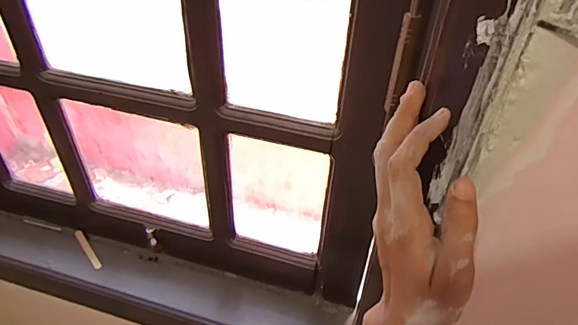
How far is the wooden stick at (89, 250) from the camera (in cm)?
63.7
